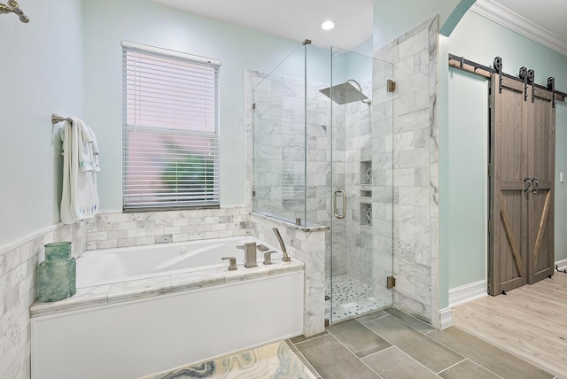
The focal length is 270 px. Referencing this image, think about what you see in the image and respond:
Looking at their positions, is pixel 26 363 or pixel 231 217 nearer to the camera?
pixel 26 363

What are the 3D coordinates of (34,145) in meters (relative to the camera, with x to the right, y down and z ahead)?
(-1.35, -0.24, 1.46)

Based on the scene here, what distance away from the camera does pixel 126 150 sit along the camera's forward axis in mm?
2584

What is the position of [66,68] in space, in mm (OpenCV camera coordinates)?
(-1563, -873, 1953)

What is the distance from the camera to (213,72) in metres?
2.94

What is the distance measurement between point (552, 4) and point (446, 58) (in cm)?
171

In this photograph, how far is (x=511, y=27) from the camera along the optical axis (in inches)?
115

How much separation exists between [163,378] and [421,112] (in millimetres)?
2582

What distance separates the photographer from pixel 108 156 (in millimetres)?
2498

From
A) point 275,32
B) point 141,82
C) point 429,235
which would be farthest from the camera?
point 275,32

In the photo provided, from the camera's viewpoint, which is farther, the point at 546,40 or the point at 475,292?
the point at 546,40

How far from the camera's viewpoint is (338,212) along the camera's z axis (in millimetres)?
2445

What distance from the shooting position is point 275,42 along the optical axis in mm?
3229

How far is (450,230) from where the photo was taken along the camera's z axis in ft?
8.30

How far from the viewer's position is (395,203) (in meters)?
2.48

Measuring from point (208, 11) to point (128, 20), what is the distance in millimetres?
757

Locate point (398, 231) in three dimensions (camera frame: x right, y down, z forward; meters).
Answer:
(1.04, 0.38, 2.45)

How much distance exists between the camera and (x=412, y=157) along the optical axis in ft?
7.54

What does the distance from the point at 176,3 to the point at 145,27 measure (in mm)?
381

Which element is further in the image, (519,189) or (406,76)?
(519,189)

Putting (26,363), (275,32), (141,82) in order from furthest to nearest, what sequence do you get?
1. (275,32)
2. (141,82)
3. (26,363)

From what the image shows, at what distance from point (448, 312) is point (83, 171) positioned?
2908 millimetres

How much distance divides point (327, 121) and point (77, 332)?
7.15ft
